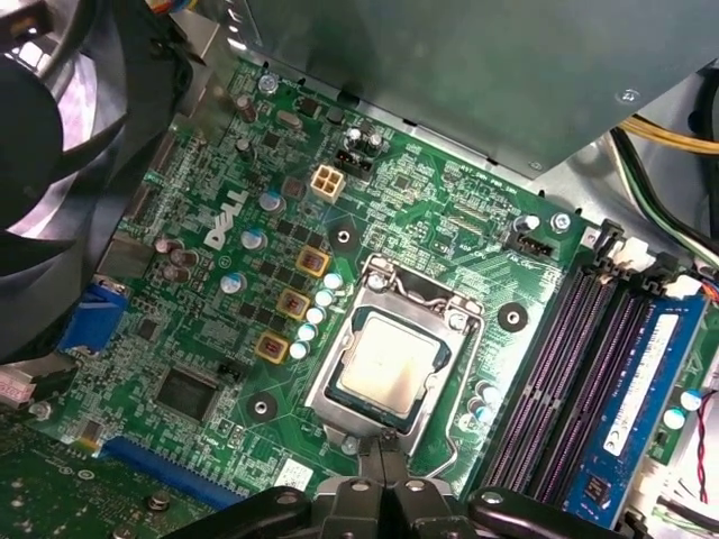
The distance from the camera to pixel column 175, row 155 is 0.183 metres.
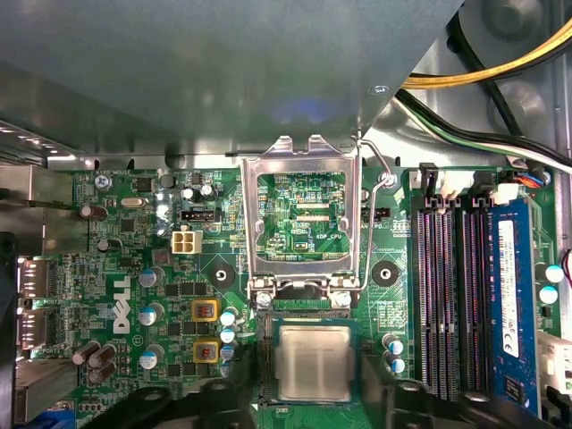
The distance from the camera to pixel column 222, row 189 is 0.166 metres.
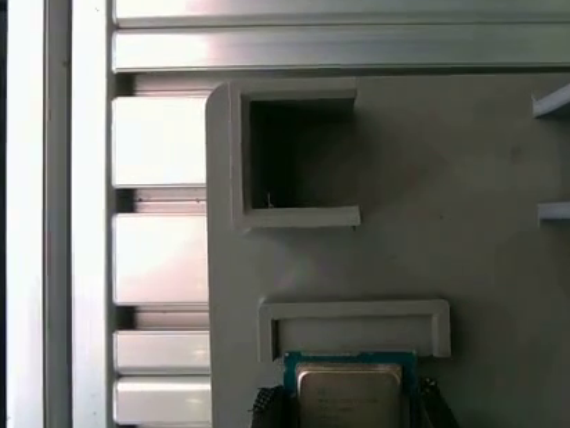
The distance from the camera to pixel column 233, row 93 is 0.142 metres.
